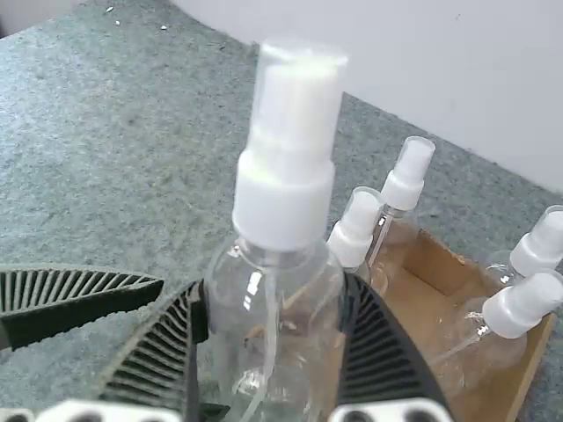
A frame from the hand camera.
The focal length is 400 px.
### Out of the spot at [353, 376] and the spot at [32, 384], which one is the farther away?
the spot at [32, 384]

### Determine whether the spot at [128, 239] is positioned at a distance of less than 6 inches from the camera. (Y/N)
N

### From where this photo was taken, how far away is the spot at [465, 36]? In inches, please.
17.1 inches

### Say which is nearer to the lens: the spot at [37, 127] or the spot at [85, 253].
the spot at [85, 253]

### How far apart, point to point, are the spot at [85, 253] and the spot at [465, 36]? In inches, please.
17.7 inches

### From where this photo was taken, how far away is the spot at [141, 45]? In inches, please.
23.5 inches

